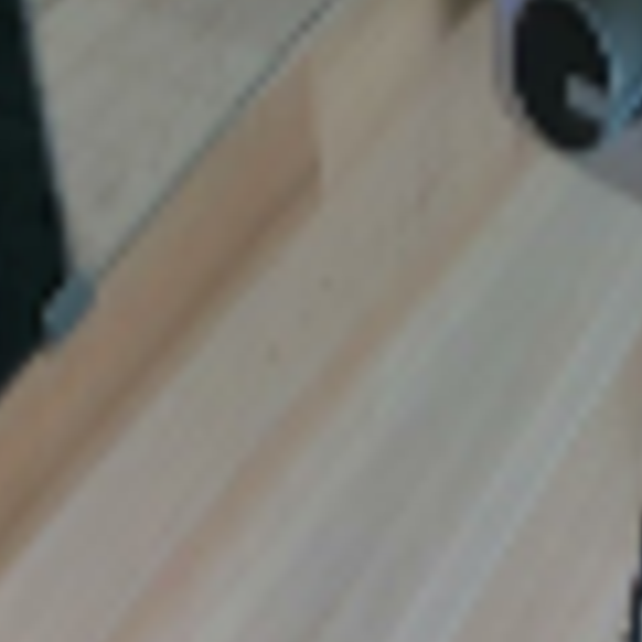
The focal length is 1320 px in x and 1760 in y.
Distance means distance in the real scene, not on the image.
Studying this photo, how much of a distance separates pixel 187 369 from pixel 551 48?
0.104m

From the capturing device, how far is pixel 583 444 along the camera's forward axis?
0.554 meters

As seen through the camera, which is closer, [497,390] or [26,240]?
[26,240]

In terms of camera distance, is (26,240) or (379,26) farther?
(379,26)

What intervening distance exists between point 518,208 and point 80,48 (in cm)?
21.8

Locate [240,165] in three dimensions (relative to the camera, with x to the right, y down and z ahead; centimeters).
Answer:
(-1.9, -2.7, 31.4)

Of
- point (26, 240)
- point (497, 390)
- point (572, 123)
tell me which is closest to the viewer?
point (26, 240)

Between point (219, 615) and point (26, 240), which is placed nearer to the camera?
point (26, 240)

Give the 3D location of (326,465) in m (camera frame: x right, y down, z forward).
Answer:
(0.002, 0.031, 0.385)

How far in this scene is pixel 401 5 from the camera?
1.152ft

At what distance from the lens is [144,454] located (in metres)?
0.314

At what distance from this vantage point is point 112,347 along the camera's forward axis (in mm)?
295

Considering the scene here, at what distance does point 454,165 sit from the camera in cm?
39.9

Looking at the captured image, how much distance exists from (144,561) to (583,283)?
0.238 meters

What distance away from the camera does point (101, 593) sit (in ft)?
1.035

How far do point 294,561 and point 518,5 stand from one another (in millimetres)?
136

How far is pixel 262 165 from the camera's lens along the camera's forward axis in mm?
321

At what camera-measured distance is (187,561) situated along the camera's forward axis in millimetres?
340

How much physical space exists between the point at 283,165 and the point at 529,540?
0.813 ft

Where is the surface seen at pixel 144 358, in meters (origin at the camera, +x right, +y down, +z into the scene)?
(-0.040, 0.006, 0.305)

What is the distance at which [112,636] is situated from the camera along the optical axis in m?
0.323

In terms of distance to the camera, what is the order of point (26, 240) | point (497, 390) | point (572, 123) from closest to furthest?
point (26, 240) < point (572, 123) < point (497, 390)

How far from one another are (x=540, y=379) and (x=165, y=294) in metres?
0.227
